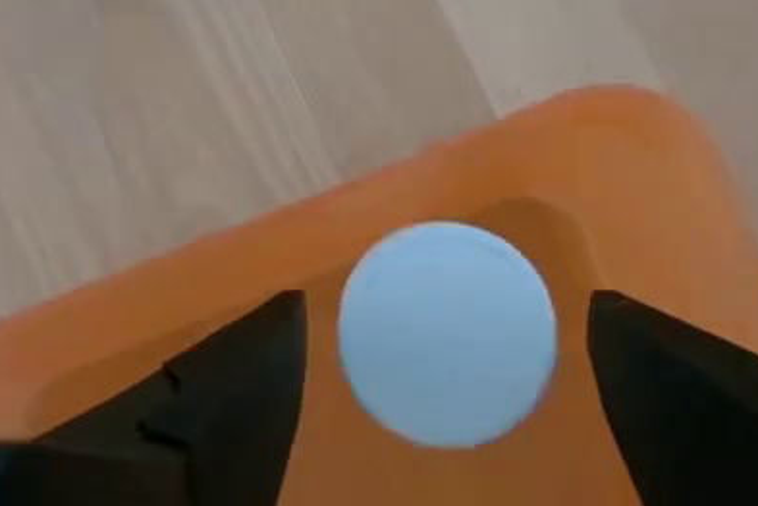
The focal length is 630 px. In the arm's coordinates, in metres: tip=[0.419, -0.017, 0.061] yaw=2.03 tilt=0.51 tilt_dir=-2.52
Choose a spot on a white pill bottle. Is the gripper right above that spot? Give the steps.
White pill bottle: at (450, 333)
Where the gripper would land: (444, 314)
Gap right in the picture ≈ 0.001 m
Gap up in the picture ≈ -0.003 m
Picture right, in the arm's axes = (cos(yaw), sin(yaw)) = (cos(2.03), sin(2.03)) = (-0.443, 0.896)
Picture up, in the arm's axes = (-sin(yaw), cos(yaw)) = (-0.896, -0.443)
Move = gap right × picture right + gap up × picture up = 0.001 × (-0.443, 0.896) + (-0.003) × (-0.896, -0.443) = (0.002, 0.002) m
Target = tip + move = (0.419, -0.017) + (0.002, 0.002) = (0.421, -0.015) m
Distance to move = √(0.002² + 0.002²) = 0.003 m
Lined up (within 0.02 m)? 0.003 < 0.02, so yes
